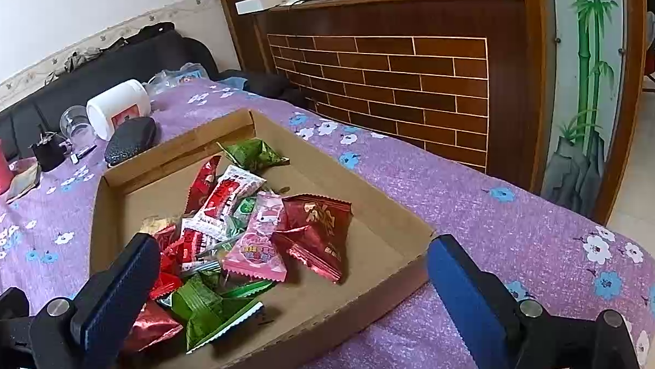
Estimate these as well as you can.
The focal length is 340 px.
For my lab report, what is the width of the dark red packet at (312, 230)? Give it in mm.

49 millimetres

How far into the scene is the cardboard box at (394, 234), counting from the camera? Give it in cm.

21.3 centimetres

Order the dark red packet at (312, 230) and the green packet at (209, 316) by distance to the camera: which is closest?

the green packet

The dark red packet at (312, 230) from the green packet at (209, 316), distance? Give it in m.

0.086 metres

